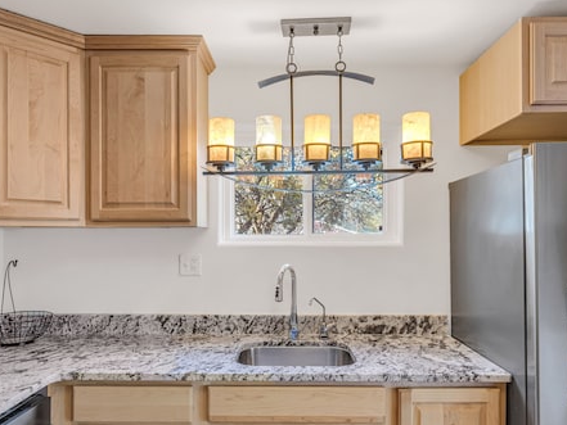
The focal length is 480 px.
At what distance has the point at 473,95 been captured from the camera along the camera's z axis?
7.44 feet

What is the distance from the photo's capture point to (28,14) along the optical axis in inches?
77.1

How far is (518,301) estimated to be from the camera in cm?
164

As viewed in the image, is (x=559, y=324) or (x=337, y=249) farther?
(x=337, y=249)

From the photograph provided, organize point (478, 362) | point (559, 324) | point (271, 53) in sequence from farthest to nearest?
1. point (271, 53)
2. point (478, 362)
3. point (559, 324)

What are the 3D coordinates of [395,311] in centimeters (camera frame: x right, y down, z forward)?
(57, 50, 241)

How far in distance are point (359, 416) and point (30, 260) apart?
1789mm

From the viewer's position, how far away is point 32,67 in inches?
78.6

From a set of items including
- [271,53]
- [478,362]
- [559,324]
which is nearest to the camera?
[559,324]

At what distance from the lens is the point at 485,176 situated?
1.94 m

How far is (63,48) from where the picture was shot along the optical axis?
6.83 feet

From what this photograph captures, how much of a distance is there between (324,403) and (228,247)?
39.4 inches

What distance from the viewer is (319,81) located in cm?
249

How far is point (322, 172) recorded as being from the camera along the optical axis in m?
2.01

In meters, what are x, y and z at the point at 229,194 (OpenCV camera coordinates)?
(-0.28, -0.09, 2.53)

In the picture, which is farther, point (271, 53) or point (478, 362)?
point (271, 53)

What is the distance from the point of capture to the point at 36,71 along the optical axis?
6.58 feet

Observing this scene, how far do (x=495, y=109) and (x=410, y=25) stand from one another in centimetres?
51

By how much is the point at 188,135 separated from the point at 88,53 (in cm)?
57

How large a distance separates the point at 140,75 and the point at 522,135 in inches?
69.6

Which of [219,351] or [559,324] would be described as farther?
[219,351]

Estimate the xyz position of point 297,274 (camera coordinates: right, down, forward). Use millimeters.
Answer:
(73, 315, 2437)

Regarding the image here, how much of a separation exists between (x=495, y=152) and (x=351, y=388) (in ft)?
4.71
